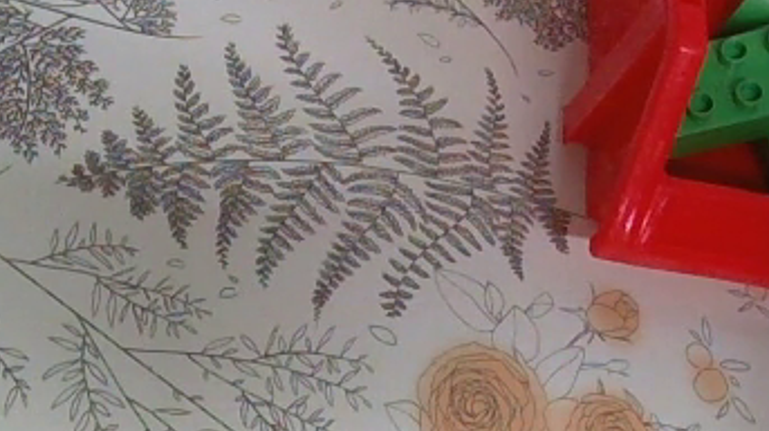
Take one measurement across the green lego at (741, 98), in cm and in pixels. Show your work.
Actual size ≈ 3.4 cm
Edge pixels: (725, 40), (752, 137)
Size in the image = √((752 − 725)² + (137 − 40)²) = 101 px
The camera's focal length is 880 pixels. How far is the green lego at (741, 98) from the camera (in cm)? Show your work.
Distance = focal length × actual size / size in the image = 880 × 3.4 / 101 = 29.6 cm
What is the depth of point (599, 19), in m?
0.320
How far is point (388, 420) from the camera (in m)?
0.250
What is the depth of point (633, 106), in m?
0.263
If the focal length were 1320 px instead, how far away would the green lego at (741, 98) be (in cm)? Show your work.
Distance = focal length × actual size / size in the image = 1320 × 3.4 / 101 = 44.4 cm
